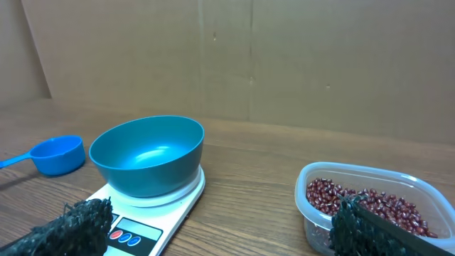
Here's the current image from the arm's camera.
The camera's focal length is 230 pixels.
- How far in the gripper's pointing direction does the bowl near x=144, y=153 lie beyond the fingertips?
(A) 19.3cm (B) 28.8cm
- (B)
- Need to align with the white square scale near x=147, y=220: what's my horizontal and vertical correction?
(A) 10.6cm right / 17.0cm down (B) 10.6cm right / 17.0cm up (C) 10.6cm left / 17.0cm up (D) 10.6cm left / 17.0cm down
- (D)
- What distance separates the white square scale from the camera?
(A) 54.3cm (B) 30.8cm (C) 17.4cm
- (B)
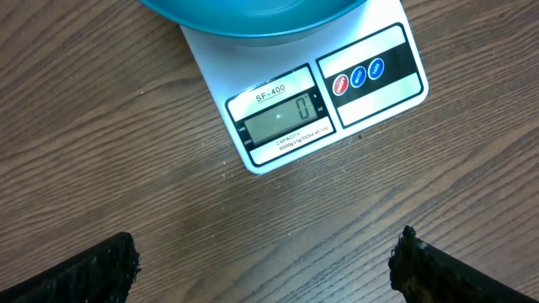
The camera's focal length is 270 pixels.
- How far in the gripper's pointing direction does the scale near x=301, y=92 lie beyond the fingertips?
(A) 13.0cm (B) 45.1cm (C) 24.2cm
- (A)
- Need to align with the scale: what's my horizontal and vertical correction?
(A) 2.4cm left / 2.3cm down (B) 2.4cm right / 2.3cm up (C) 2.4cm right / 2.3cm down (D) 2.4cm left / 2.3cm up
- (B)
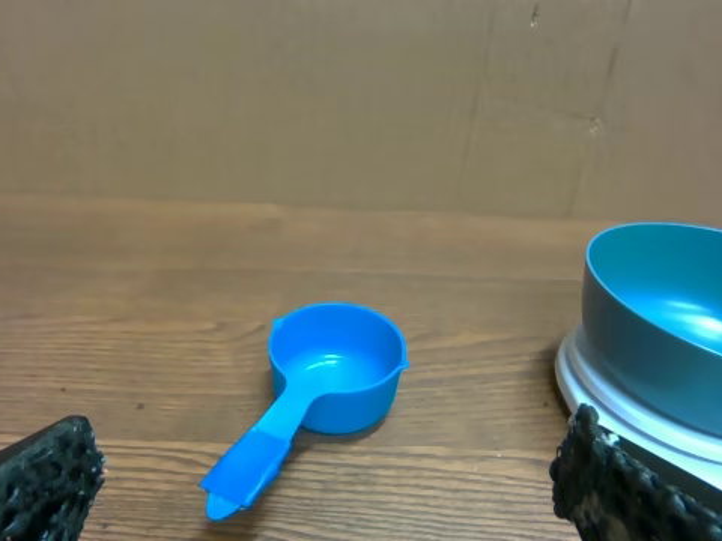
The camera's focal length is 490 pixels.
- How far in the gripper's pointing direction does the small blue scoop near x=339, y=346 lie beyond the fingertips?
(A) 13.5cm (B) 36.3cm (C) 59.7cm (D) 22.1cm
- (D)
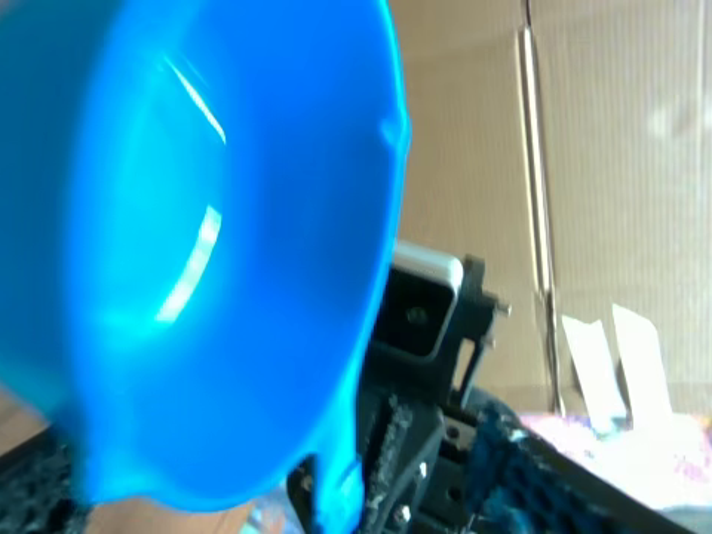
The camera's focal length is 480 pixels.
- How far in the gripper's pointing direction does the blue scoop lie beyond the fingertips?
(A) 15.3cm (B) 31.3cm (C) 3.7cm (D) 7.5cm
- (C)
